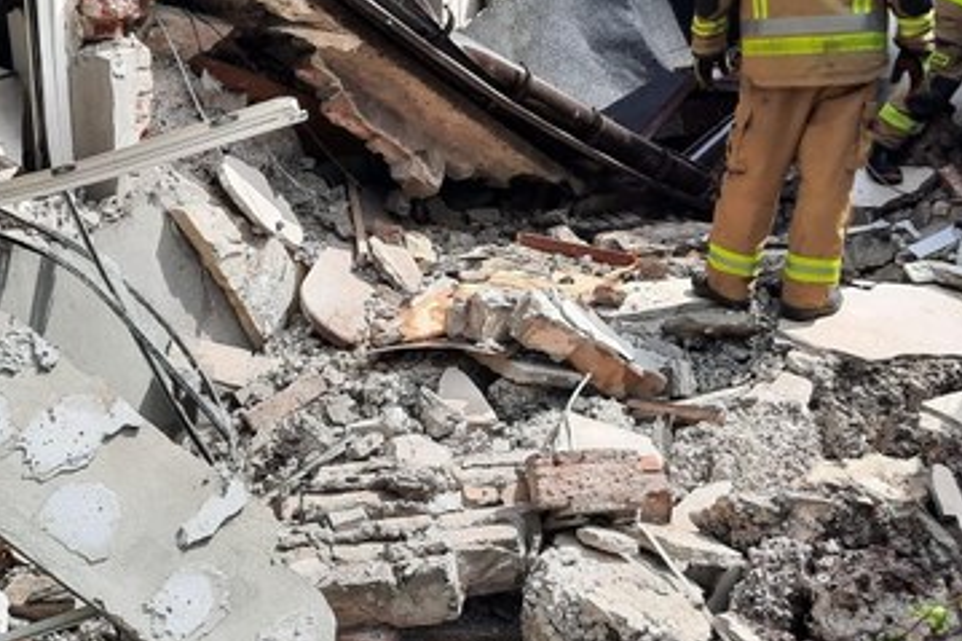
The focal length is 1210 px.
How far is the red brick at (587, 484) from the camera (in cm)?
313.9
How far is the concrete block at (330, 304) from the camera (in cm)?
473.8
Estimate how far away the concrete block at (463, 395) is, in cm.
410.2
